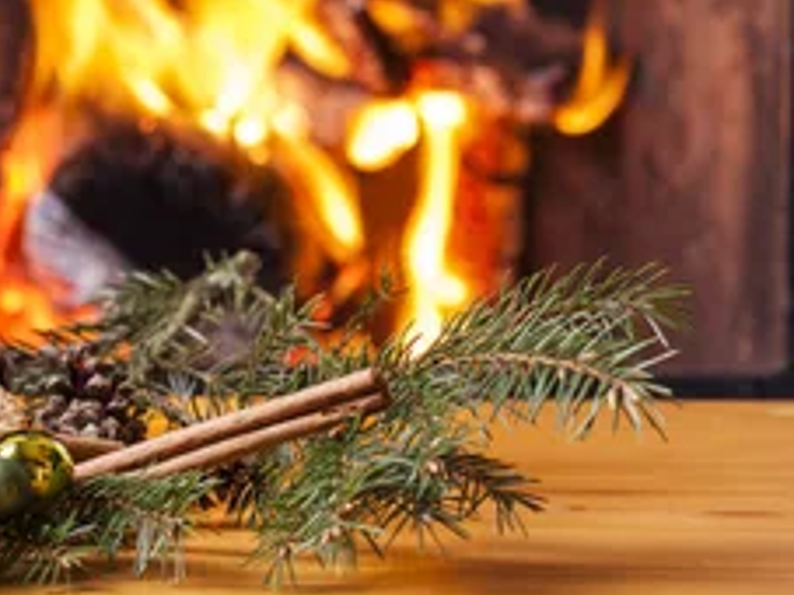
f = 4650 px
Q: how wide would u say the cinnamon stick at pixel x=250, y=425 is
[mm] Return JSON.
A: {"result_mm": 9}
